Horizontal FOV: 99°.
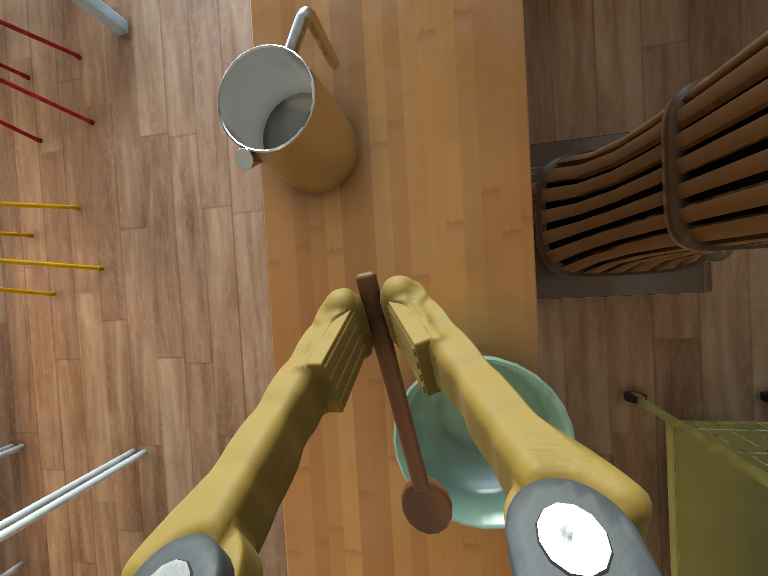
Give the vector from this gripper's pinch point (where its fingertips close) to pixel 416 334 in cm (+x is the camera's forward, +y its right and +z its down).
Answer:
(-3.8, 1.3, 0.4)

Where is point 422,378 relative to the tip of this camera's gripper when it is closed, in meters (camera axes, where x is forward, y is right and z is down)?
(-0.035, 0.015, 0.018)

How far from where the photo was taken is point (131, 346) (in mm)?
1400

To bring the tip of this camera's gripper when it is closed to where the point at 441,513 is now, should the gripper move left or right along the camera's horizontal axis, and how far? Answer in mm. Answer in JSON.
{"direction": "right", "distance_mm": 31}

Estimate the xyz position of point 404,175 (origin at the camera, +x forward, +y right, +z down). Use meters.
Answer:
(0.317, 0.020, -0.108)

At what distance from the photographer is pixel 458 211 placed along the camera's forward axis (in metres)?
0.309

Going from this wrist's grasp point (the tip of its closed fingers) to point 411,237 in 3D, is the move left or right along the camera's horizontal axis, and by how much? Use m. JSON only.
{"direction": "right", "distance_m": 0.029}

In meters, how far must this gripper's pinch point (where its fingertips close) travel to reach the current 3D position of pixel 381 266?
0.191

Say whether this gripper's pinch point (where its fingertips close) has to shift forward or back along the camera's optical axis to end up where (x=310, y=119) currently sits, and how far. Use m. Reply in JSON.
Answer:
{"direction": "forward", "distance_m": 0.095}

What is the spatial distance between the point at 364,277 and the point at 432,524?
0.427 feet

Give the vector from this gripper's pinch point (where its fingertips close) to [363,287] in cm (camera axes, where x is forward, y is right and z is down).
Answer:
(-1.1, -0.5, -1.0)

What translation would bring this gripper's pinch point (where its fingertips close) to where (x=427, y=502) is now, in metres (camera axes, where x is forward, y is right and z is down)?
(0.022, 0.024, 0.093)

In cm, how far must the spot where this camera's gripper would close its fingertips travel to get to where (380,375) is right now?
20.7

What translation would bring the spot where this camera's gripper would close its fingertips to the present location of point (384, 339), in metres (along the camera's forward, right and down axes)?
(-0.005, 0.003, 0.011)

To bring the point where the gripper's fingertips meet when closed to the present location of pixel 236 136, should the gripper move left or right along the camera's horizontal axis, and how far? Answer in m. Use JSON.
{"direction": "left", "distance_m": 0.112}

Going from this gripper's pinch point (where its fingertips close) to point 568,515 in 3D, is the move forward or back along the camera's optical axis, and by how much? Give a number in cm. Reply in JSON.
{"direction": "back", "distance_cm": 8.7}

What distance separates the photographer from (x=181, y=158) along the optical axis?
1328 mm

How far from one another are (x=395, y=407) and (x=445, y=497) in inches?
2.21

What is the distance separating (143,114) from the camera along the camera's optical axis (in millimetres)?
1352
